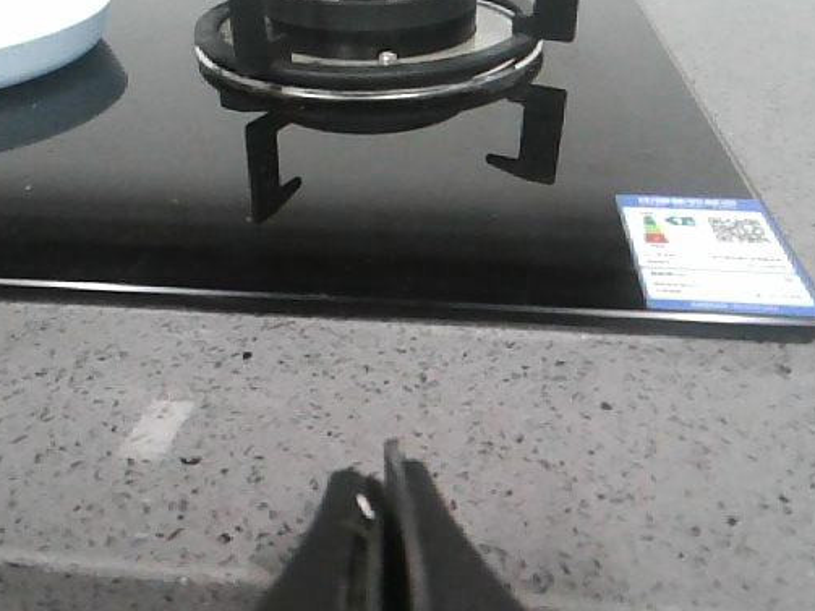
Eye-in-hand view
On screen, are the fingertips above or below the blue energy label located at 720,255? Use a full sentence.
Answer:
The fingertips appear below the blue energy label located at 720,255 in the photo.
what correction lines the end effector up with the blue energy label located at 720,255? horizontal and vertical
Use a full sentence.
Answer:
To center the blue energy label located at 720,255 on the tool axis, the gripper moves 10 cm to the right and 0 cm up.
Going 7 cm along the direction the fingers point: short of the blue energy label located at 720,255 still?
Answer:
yes
